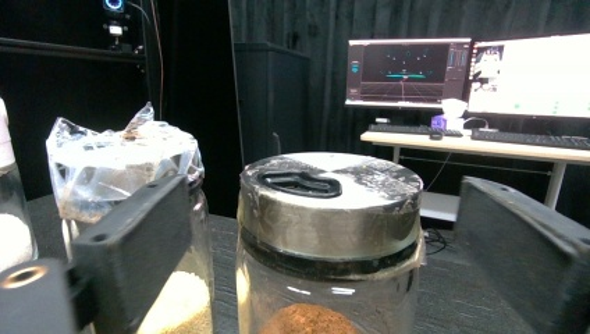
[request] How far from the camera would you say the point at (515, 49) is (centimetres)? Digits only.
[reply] 138.5
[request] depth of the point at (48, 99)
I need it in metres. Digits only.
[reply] 1.036
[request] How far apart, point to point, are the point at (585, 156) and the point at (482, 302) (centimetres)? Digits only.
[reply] 110.3
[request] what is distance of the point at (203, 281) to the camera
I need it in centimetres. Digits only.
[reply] 14.0
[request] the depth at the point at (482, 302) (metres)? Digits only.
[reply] 0.384
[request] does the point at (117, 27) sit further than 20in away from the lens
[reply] yes
